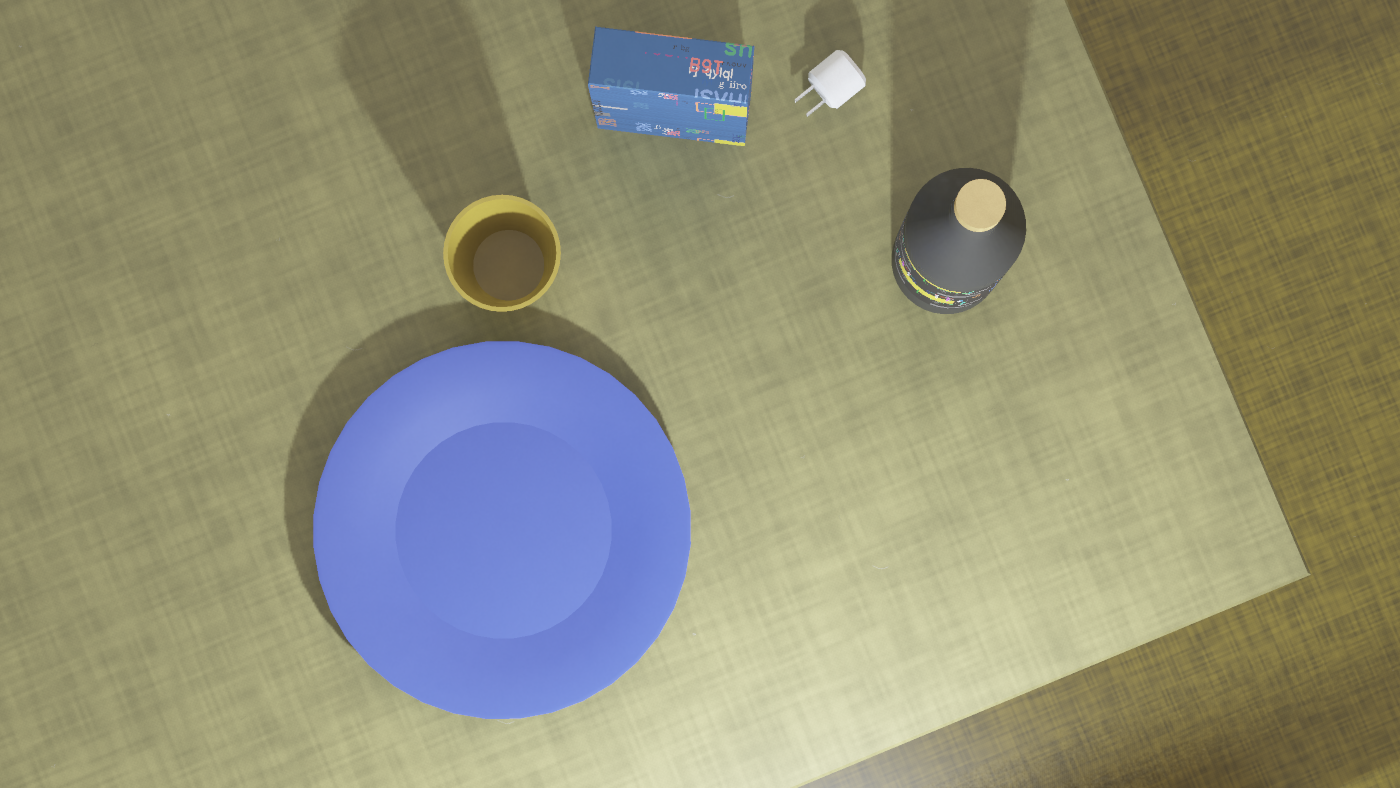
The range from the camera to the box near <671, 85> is 214cm.
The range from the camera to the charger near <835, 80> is 230cm.
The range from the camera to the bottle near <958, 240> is 208cm.
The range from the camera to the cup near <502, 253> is 231cm.
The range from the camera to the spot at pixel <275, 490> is 231cm.
